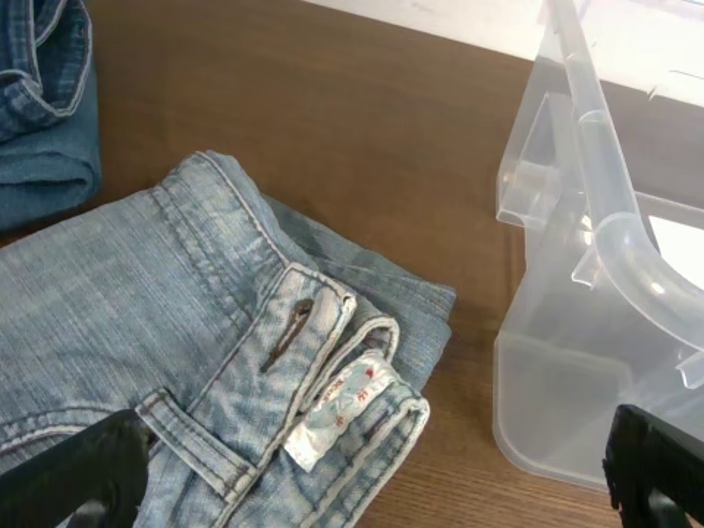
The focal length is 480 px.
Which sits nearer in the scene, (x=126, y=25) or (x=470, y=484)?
(x=470, y=484)

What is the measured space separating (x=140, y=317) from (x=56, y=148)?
118 mm

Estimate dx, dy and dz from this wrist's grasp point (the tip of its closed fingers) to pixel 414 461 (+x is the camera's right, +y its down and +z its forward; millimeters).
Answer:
(23, 53, 114)

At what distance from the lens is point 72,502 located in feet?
0.248

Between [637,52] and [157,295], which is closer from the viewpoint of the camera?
[157,295]

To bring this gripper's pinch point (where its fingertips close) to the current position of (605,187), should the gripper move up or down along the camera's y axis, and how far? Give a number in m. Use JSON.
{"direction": "up", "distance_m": 0.056}

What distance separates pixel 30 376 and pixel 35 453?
29 millimetres

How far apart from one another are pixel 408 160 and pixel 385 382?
23.2cm

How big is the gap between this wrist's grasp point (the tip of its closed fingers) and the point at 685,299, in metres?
0.078

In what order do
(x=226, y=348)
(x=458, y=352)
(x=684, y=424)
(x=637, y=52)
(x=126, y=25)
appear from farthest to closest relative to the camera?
(x=126, y=25), (x=637, y=52), (x=458, y=352), (x=226, y=348), (x=684, y=424)

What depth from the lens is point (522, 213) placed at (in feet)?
1.049

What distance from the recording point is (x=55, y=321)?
192 mm

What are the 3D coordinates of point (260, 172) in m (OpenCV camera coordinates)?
(-0.061, -0.062, 0.327)

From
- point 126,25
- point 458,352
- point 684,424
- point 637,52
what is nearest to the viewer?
point 684,424

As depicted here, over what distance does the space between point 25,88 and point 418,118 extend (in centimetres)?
27.5

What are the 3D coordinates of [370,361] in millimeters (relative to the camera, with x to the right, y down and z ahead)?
(7, 35, 173)

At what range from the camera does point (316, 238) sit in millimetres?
256

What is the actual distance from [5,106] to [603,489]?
331mm

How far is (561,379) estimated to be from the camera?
173mm

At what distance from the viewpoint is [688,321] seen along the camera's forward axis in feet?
0.346

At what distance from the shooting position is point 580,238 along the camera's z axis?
142 millimetres

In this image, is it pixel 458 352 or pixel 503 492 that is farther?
pixel 458 352

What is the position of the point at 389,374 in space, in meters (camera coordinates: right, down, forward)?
(0.013, 0.039, 0.167)

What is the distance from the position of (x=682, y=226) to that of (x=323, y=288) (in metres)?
0.315

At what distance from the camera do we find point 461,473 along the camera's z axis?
20.8 centimetres

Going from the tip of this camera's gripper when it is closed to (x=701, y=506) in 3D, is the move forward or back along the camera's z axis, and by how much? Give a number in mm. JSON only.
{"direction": "back", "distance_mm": 29}

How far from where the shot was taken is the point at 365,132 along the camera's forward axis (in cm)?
37.8
